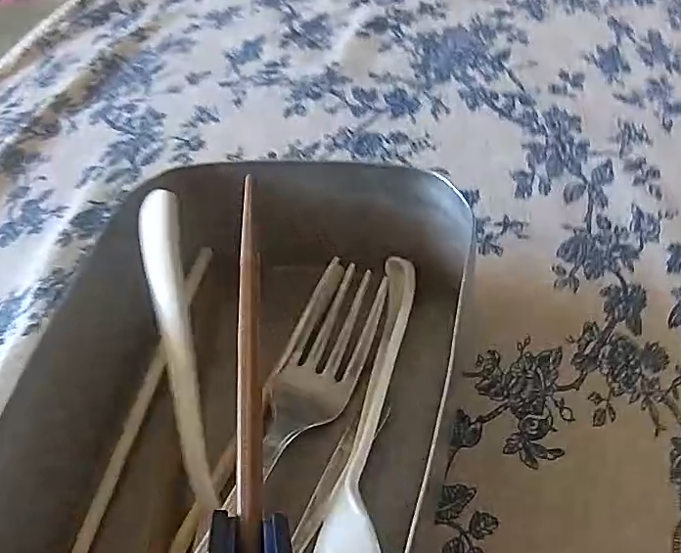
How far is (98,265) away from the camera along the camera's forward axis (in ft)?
0.637

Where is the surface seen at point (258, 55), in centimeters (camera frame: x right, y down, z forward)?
(-5.0, -15.0, 38.5)

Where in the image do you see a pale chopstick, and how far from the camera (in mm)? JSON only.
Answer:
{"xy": [85, 540], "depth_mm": 173}

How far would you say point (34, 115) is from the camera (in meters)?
0.391

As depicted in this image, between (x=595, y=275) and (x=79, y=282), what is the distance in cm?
18.8

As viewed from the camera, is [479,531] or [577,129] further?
[577,129]

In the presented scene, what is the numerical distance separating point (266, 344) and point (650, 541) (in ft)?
0.490

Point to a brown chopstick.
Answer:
(246, 332)

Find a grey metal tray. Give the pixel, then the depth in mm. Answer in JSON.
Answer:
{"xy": [436, 242], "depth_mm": 205}

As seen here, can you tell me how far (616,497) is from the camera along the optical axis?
164 mm

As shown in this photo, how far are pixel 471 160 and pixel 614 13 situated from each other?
0.719 ft

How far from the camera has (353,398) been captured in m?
0.200

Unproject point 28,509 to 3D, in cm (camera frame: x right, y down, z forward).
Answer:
(-9.6, 7.0, 15.8)

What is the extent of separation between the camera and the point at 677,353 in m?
0.194

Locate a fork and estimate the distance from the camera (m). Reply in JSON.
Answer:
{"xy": [309, 369], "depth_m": 0.208}

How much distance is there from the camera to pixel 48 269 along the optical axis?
0.272m

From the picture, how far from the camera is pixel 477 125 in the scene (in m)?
0.293

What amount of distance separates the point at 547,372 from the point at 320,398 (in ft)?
0.260

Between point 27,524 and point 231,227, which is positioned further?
point 231,227

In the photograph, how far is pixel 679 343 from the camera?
19.7cm

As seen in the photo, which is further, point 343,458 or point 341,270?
point 341,270
